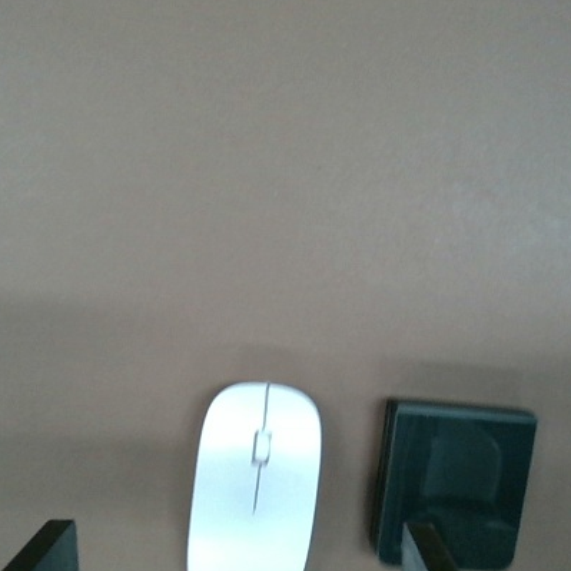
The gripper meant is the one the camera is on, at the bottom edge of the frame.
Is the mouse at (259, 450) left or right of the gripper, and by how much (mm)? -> right 3 millimeters
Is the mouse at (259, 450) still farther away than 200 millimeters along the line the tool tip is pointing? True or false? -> false
